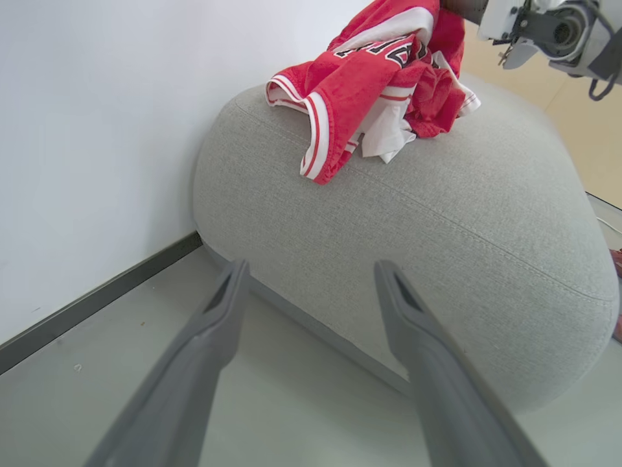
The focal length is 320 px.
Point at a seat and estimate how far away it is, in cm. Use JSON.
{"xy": [435, 234], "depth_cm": 32.3}
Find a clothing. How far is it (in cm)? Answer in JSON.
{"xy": [357, 91], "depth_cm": 28.5}
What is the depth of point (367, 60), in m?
0.281
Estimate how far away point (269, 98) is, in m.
0.366
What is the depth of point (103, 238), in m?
0.418
